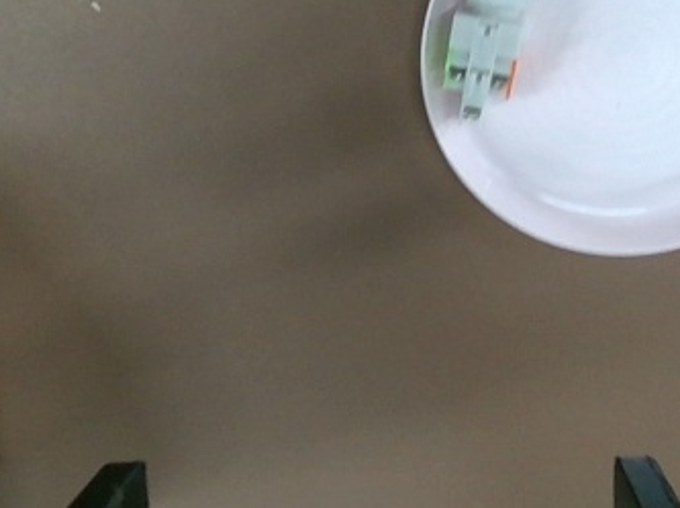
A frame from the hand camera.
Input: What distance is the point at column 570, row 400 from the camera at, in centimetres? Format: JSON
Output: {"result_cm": 43.7}
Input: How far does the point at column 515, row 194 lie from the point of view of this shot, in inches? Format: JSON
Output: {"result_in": 14.8}
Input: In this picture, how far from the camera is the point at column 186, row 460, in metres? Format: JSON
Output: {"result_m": 0.515}
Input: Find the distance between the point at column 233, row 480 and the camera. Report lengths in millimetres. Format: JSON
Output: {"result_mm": 516}
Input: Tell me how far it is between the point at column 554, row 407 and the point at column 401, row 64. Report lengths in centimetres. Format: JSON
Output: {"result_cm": 21.2}
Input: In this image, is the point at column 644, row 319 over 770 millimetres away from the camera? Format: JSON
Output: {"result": false}
